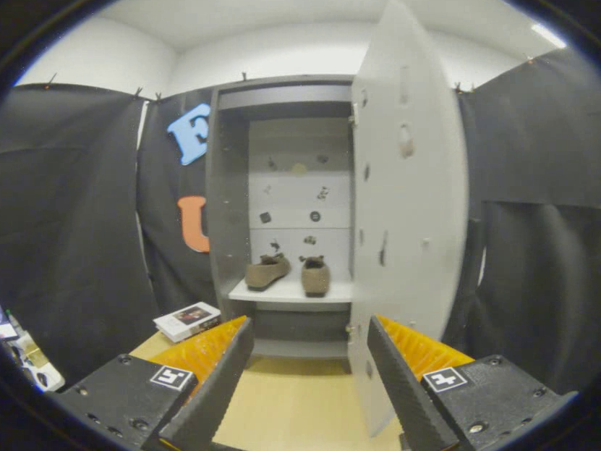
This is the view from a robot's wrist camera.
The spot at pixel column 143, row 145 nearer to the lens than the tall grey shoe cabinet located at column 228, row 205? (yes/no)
No.

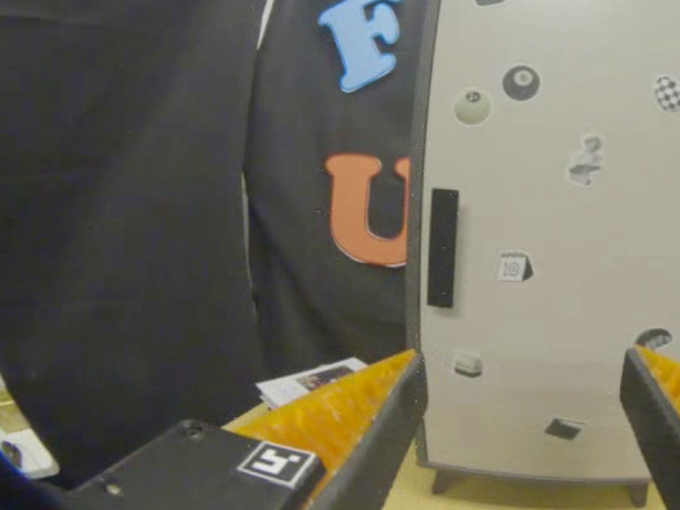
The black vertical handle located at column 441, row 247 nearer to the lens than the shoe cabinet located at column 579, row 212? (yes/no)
No.

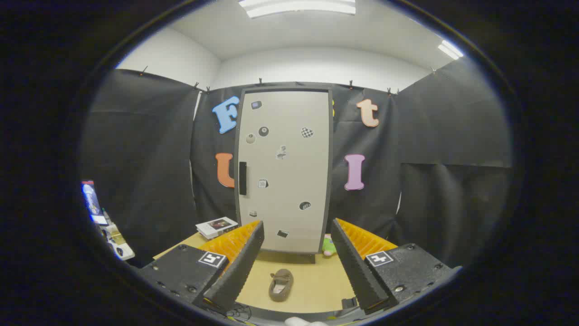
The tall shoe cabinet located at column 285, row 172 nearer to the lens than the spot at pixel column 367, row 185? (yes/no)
Yes.

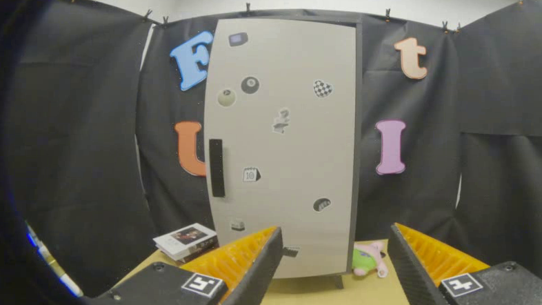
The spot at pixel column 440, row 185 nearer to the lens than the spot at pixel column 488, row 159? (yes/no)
No.

